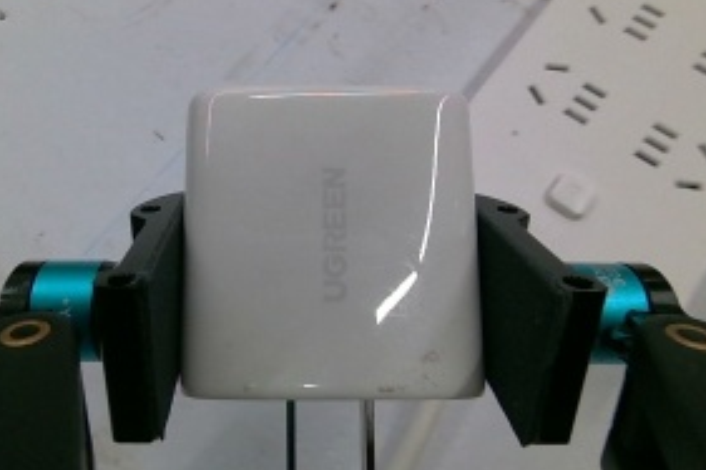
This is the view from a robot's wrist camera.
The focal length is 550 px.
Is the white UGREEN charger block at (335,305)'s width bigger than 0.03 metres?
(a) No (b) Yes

b

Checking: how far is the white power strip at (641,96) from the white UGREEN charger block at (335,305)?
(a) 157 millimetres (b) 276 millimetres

a

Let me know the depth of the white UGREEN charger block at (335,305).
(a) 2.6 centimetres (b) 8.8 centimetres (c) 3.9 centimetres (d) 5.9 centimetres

b

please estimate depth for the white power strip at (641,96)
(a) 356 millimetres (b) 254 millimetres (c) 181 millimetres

c

